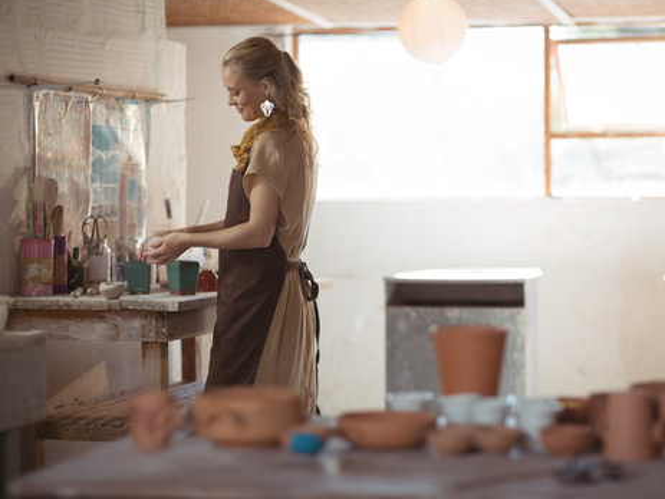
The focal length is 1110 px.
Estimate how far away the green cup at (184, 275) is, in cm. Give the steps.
Endpoints: (182, 259), (182, 294)
True size ≈ 14.1 cm
Apparent size = 294 - 259 = 35 px
Distance = focal length · true size / apparent size = 1110 · 14.1 / 35 = 447.2 cm
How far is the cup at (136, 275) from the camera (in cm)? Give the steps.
Endpoints: (138, 259), (138, 294)
True size ≈ 13.7 cm
Apparent size = 294 - 259 = 35 px
Distance = focal length · true size / apparent size = 1110 · 13.7 / 35 = 434.5 cm
